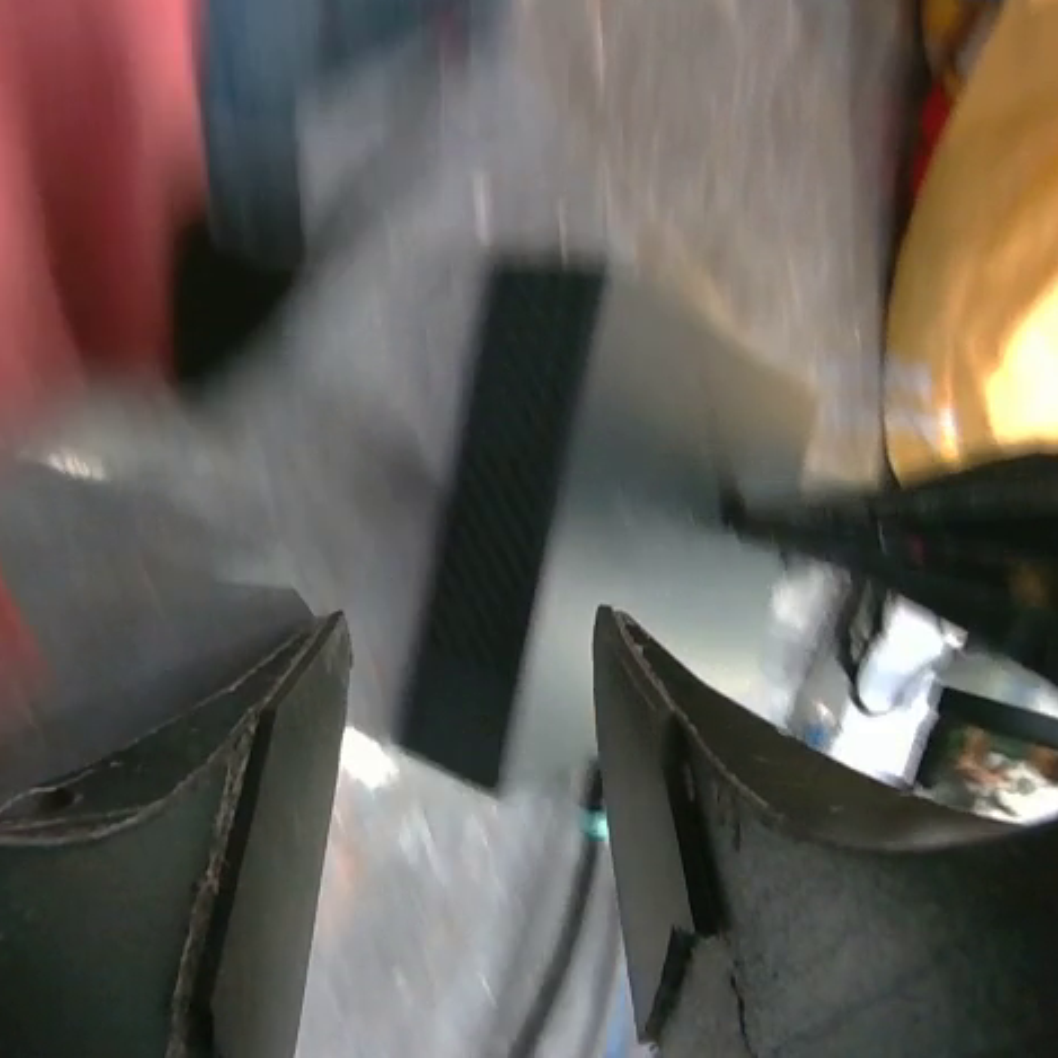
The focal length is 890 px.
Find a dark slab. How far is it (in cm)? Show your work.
Position in the image: (508, 517)
Endpoints: (444, 767), (551, 259)
Size in pixels = sqrt((551 - 444)^2 + (767 - 259)^2) = 519 px
Real size ≈ 9.9 cm
Depth = focal length * real size / size in pixels = 890 * 9.9 / 519 = 17.0 cm
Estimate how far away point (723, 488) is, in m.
0.22
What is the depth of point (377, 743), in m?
0.17
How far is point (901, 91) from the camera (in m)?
0.39
